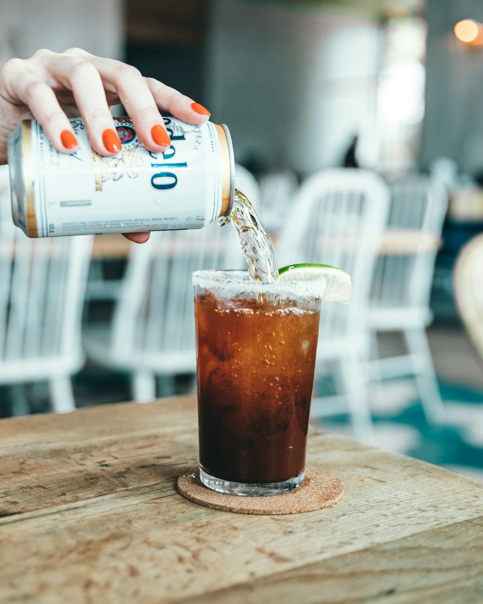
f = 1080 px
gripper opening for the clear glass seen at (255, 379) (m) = 0.063
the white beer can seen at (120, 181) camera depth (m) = 0.581
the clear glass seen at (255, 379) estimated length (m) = 0.122
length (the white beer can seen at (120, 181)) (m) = 0.121
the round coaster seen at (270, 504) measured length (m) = 0.086
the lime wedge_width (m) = 0.020
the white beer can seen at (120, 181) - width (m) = 0.061
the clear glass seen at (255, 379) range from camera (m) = 0.599
